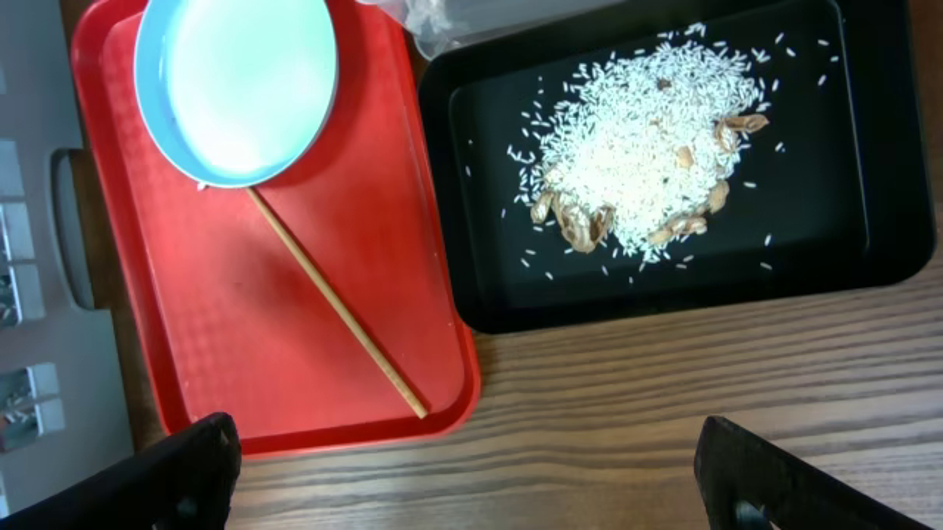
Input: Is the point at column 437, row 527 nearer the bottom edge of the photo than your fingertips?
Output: yes
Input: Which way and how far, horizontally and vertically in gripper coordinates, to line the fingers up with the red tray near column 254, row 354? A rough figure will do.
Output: 185 mm to the left and 170 mm down
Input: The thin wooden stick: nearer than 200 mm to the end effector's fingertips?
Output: no
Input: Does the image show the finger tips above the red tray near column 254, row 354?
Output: no
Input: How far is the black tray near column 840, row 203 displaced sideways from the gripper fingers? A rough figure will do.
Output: 229 mm to the right
